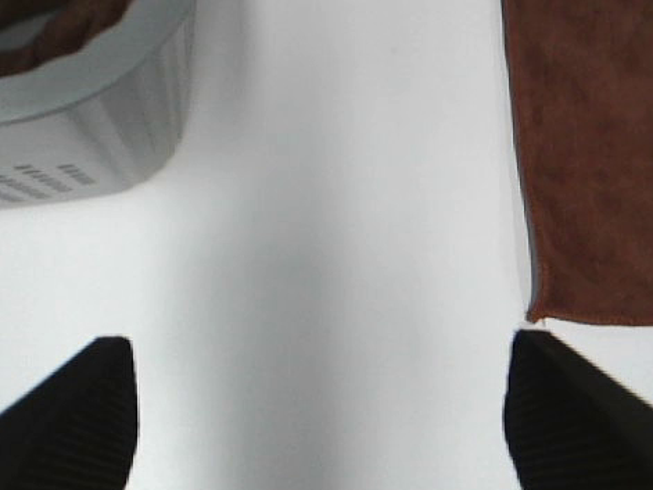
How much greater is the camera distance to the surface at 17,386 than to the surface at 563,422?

20.4 cm

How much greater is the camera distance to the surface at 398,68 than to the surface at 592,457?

25.6 cm

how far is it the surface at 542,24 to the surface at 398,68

8.4 cm

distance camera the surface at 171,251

32.0 cm

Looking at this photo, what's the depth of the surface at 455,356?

33.7 cm

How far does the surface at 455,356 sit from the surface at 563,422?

24.1 cm

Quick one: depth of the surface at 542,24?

36.3 cm

